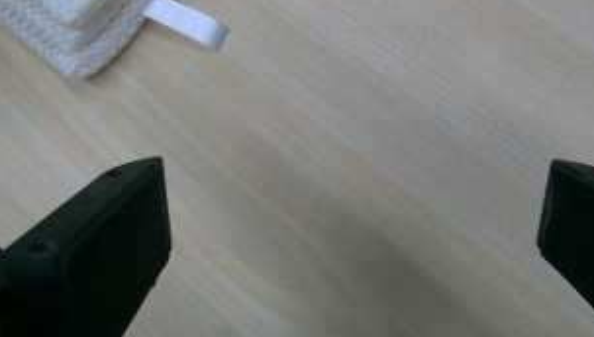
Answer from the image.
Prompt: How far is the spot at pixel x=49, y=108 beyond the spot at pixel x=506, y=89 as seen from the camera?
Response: Roughly 2.5 centimeters.

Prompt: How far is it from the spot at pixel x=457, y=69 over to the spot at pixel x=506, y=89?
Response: Roughly 1.8 centimeters in a straight line.

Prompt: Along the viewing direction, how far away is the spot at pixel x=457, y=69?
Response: That's 15.0 centimeters.

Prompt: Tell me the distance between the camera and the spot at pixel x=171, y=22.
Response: That's 16.3 centimeters.

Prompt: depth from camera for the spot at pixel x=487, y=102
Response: Looks like 14.7 centimeters.

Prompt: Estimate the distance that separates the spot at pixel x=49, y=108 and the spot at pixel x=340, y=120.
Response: They're about 11.4 centimeters apart.

